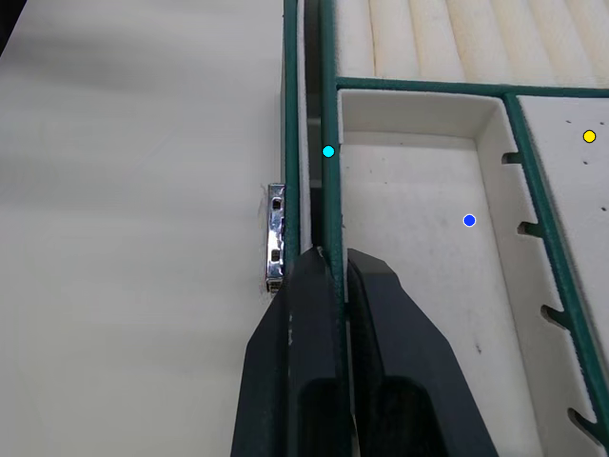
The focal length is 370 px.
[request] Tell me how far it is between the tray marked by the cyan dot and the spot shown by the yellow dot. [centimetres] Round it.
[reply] ~8 cm
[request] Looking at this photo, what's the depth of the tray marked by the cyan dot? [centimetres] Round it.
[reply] ~10 cm
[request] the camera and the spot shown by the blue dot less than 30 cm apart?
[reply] yes
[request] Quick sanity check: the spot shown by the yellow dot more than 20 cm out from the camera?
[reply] no
